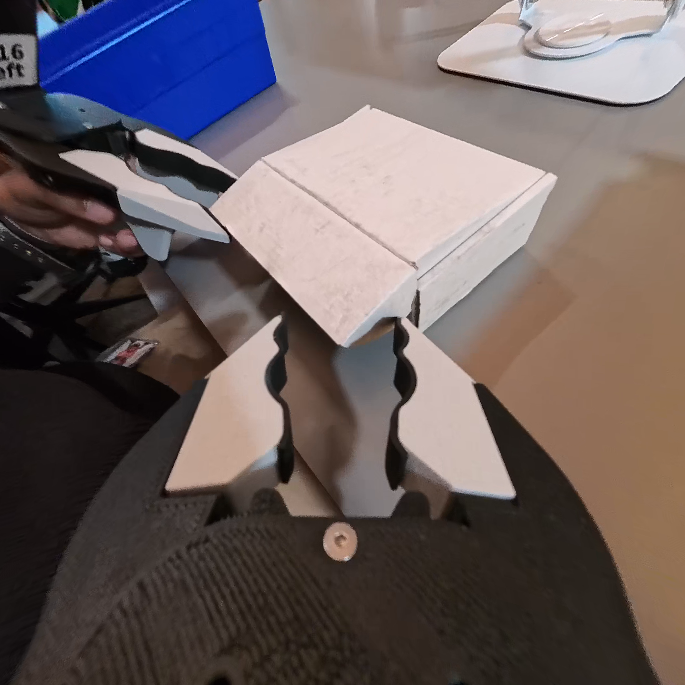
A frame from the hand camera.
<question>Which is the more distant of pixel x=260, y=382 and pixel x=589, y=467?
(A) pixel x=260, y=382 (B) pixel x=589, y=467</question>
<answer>B</answer>
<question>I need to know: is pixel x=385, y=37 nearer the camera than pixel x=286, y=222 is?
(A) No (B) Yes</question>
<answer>A</answer>
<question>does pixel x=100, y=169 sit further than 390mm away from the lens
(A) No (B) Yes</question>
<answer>A</answer>
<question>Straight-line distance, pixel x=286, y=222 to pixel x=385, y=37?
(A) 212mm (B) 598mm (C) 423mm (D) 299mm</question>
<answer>C</answer>
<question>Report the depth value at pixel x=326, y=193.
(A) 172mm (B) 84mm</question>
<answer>A</answer>
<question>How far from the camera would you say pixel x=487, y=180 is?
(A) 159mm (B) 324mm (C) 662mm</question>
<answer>A</answer>
